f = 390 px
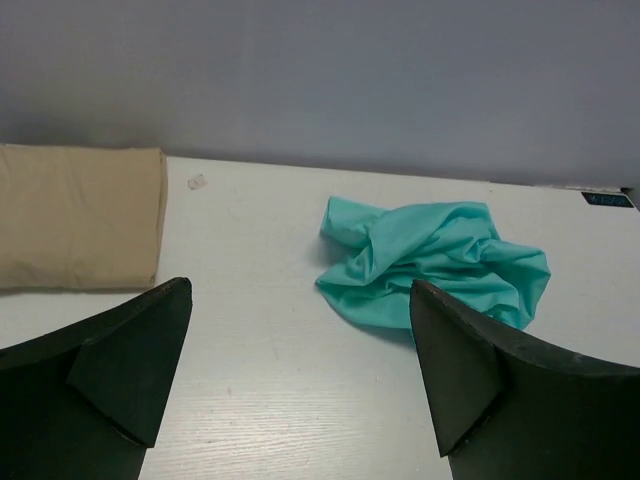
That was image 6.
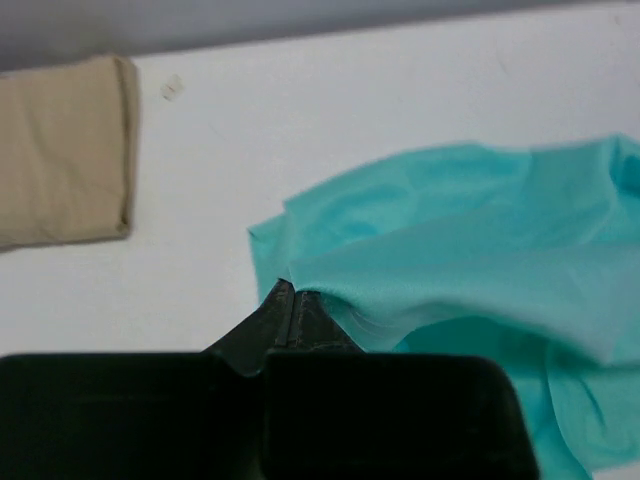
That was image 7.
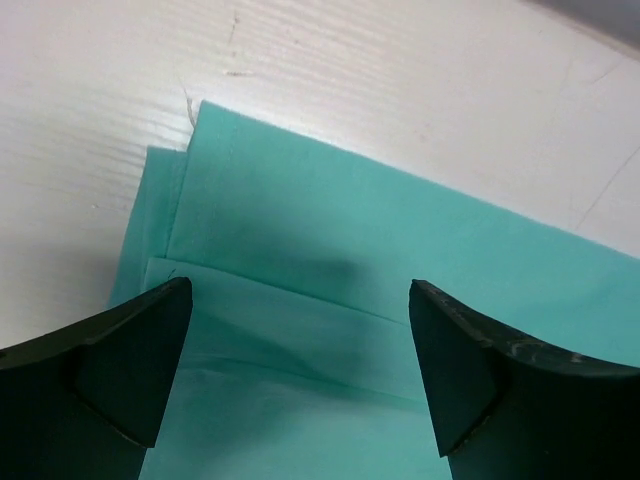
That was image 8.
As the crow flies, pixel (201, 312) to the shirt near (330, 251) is 2.6 inches.
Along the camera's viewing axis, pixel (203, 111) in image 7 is 17.5 inches out.
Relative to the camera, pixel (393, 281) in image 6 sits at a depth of 19.1 inches.
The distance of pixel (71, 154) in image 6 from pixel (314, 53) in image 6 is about 13.8 inches.
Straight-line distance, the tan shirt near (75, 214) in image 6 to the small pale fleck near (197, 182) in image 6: 6.6 inches.
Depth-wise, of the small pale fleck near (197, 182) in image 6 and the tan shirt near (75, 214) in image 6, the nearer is the tan shirt.
